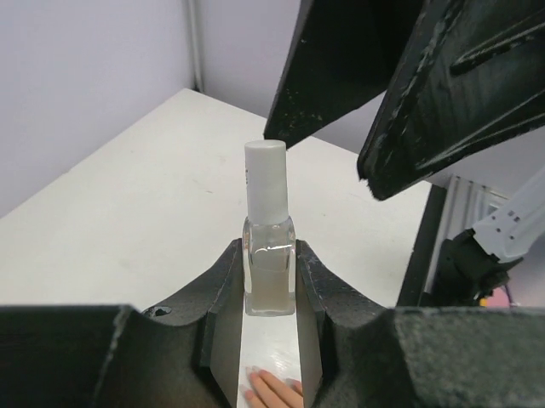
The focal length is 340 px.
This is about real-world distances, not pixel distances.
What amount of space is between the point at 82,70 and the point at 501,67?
743 millimetres

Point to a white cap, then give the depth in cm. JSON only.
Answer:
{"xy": [265, 174], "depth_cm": 11.9}

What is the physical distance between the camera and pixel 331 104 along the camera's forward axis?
0.157m

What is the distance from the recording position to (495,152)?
2.326ft

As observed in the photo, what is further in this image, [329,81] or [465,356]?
[329,81]

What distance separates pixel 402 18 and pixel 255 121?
728mm

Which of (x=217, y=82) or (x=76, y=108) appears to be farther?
(x=217, y=82)

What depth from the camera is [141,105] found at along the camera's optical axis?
820 mm

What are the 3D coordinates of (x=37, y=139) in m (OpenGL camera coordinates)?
(-0.443, 0.129, -0.616)

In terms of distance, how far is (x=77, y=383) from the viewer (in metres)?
0.029

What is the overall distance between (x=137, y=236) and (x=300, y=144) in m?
0.431

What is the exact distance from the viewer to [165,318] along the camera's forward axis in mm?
69

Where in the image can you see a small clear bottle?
(270, 268)

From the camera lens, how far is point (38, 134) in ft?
2.022

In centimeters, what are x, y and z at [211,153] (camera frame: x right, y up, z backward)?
(-14.5, 12.8, -77.1)

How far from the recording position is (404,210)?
0.708 m

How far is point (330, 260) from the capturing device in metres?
0.614

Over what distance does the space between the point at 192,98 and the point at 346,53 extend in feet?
2.713

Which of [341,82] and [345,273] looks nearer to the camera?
[341,82]
